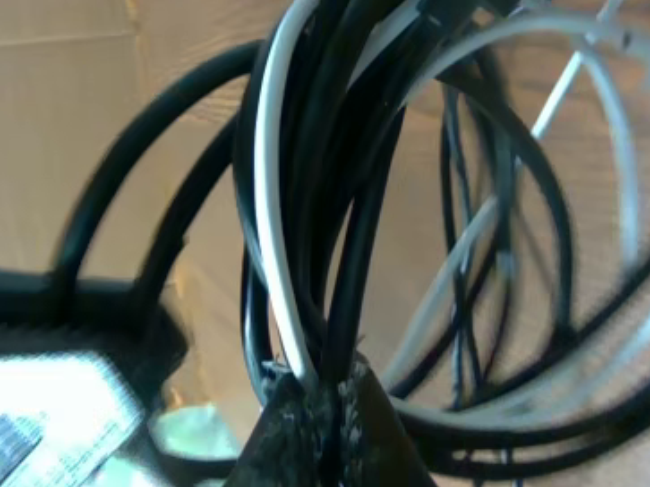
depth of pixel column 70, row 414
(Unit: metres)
Approx. 0.084 metres.

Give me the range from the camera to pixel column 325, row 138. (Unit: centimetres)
Approx. 9.6 centimetres.

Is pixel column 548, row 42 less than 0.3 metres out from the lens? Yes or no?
Yes.

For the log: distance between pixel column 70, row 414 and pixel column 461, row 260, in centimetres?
Approx. 21.0 centimetres.

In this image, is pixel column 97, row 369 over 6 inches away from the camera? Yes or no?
No.

